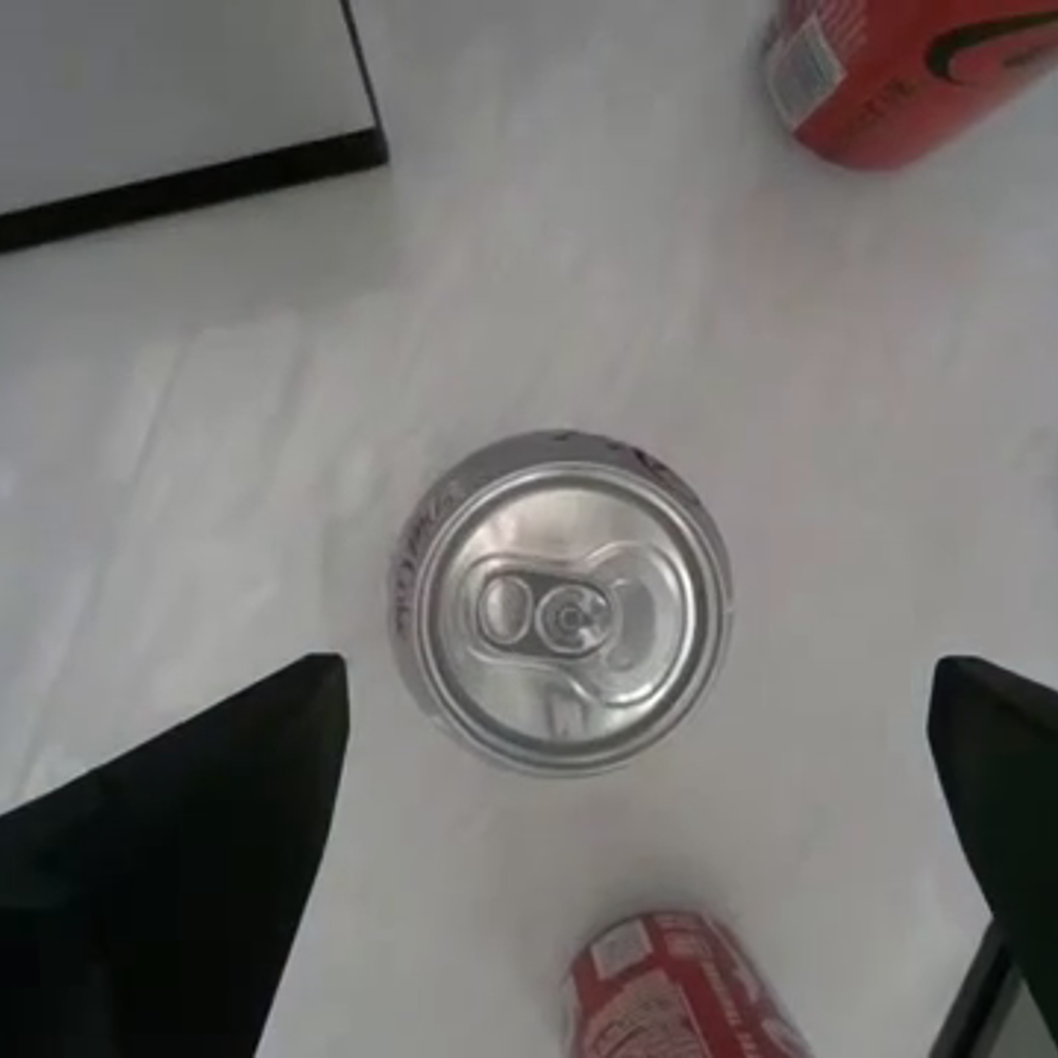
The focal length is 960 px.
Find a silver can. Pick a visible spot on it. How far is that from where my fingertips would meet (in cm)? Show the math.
Where the fingertips would meet: pixel (608, 705), depth ≈ 11.0 cm
Silver can: pixel (559, 583), depth ≈ 16.2 cm
Forward = object depth - fingertip depth = 16.2 - 11.0 = 5.2 cm
Right of the fingertips ≈ -0.3 cm
Down from the fingertips ≈ -1.1 cm
Distance = sqrt(forward^2 + right^2 + down^2) = sqrt(5.2^2 + (-0.3)^2 + (-1.1)^2) = 5.3 cm
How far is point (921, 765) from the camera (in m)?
0.292
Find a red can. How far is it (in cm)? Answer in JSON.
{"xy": [671, 997], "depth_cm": 24.0}
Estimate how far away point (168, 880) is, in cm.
7.0
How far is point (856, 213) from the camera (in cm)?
28.1
